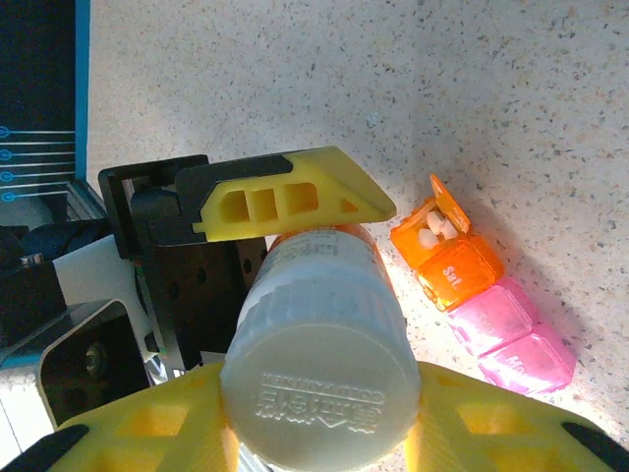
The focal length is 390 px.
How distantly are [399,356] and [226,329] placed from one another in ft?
0.351

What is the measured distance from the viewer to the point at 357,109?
0.257 meters

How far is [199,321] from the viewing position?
154mm

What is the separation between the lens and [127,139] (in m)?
0.486

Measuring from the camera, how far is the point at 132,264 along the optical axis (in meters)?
0.152

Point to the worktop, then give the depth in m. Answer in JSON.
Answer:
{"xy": [550, 118], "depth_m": 0.186}

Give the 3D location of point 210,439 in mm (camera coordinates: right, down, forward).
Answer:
(-18, 33, 64)

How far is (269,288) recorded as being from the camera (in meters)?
0.090

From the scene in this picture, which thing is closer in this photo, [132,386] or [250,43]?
[132,386]

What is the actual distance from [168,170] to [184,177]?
0.027 meters

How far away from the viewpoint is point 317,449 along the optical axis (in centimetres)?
7.9

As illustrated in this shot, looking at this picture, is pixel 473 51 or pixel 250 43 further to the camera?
pixel 250 43

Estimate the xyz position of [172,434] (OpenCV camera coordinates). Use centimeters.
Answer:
(-2.7, 3.7, 7.2)

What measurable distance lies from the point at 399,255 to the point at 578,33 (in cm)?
14.7

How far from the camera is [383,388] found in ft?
0.245

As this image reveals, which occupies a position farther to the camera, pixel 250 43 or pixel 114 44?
pixel 114 44

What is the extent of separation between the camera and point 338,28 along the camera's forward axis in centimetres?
25.5

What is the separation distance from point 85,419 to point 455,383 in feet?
0.225
